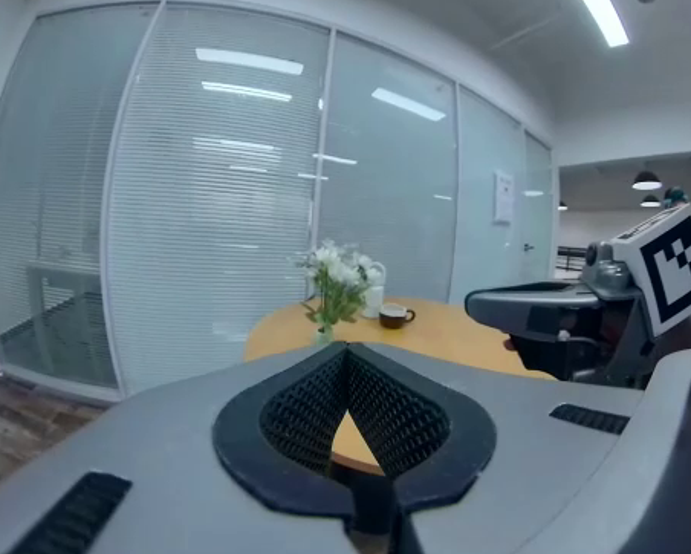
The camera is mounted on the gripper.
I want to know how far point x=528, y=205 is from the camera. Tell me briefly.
Roughly 203.5 centimeters.
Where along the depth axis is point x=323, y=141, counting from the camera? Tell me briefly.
Somewhere near 110.9 centimeters.
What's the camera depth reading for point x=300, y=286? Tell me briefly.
About 125.6 centimeters.
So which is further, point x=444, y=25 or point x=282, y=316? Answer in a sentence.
My answer is point x=444, y=25.
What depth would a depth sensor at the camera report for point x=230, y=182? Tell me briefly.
Looks like 99.1 centimeters.
